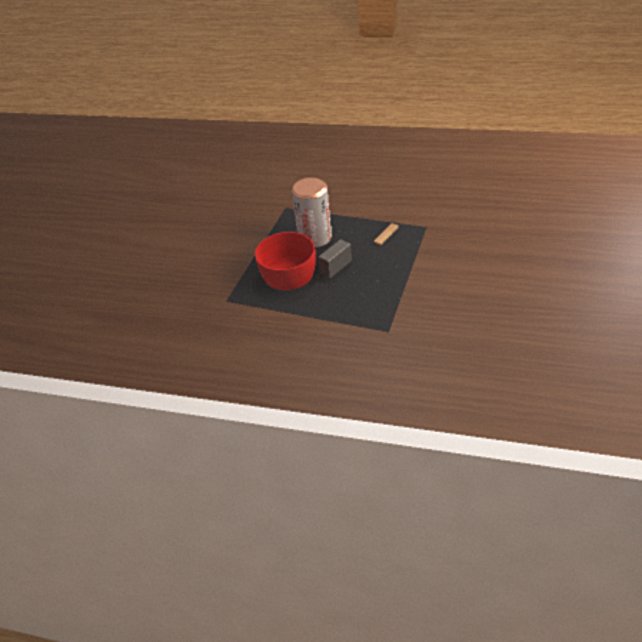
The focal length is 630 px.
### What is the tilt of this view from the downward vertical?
45 deg

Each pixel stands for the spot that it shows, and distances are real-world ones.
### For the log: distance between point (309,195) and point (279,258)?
14.0 cm

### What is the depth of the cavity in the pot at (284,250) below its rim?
5.2 cm

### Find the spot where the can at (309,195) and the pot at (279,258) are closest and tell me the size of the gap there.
2.3 cm

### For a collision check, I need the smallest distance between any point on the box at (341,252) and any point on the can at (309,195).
4.6 cm

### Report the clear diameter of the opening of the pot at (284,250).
10.4 cm

